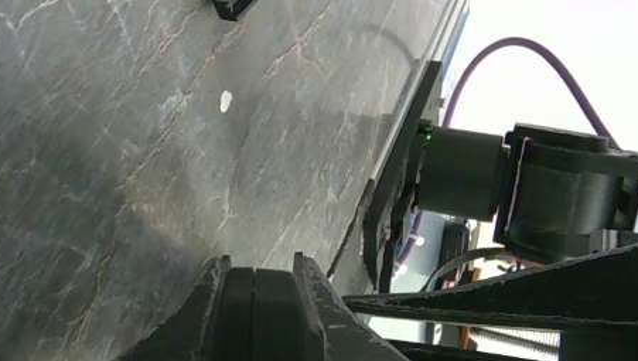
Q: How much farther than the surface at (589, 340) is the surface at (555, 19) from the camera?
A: 18.7 inches
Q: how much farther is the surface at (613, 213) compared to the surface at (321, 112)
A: 5.1 inches
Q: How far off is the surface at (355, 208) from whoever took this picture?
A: 14.0 inches
